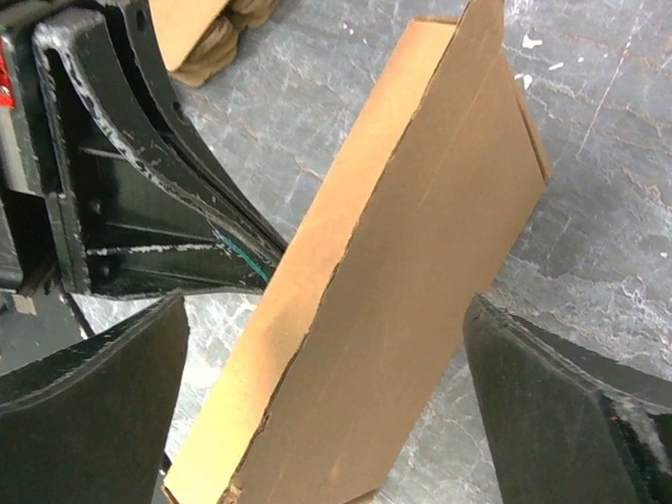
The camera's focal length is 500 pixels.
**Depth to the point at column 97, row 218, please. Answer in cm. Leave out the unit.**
17.5

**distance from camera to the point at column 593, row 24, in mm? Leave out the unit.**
287

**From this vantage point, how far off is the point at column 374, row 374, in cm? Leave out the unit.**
21.4

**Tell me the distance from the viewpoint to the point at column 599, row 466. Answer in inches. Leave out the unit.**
3.0

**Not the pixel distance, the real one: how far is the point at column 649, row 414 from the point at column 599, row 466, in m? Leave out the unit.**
0.016

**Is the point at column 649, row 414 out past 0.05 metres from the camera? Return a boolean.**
true

